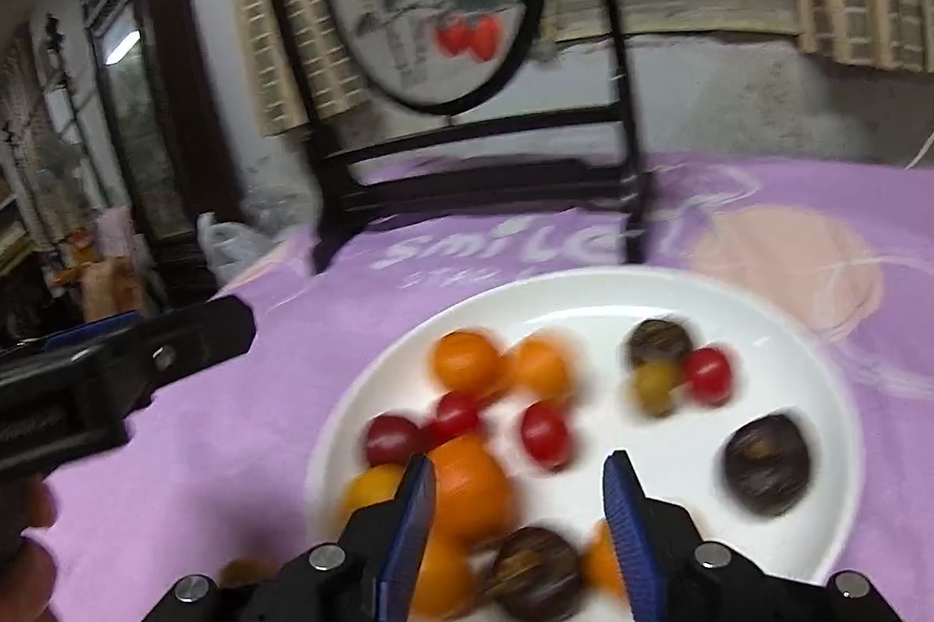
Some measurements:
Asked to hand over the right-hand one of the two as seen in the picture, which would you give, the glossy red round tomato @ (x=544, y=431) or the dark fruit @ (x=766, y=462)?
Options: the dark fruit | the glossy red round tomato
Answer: the dark fruit
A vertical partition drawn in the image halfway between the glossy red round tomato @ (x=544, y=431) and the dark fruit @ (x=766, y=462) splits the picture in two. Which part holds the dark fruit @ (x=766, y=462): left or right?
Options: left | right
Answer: right
